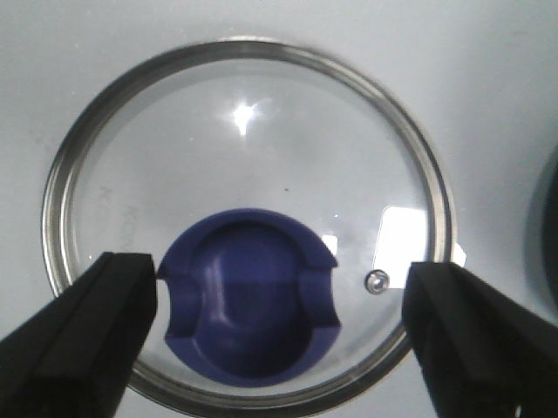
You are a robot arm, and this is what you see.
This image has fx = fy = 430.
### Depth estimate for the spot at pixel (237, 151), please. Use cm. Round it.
Roughly 18 centimeters

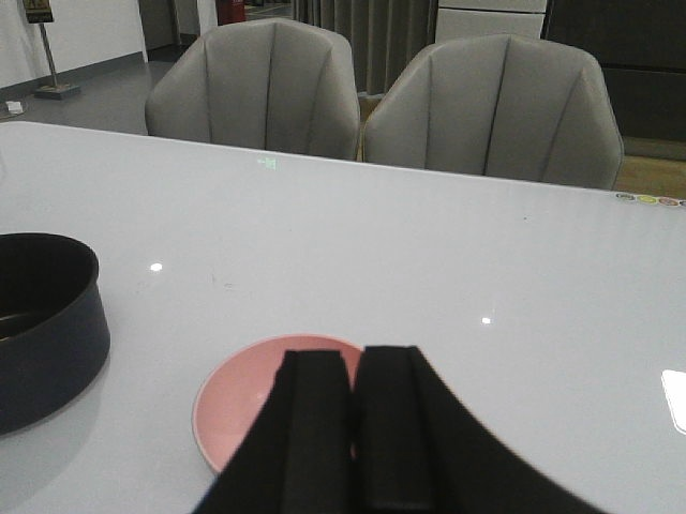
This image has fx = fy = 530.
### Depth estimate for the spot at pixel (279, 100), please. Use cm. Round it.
Roughly 120 centimeters

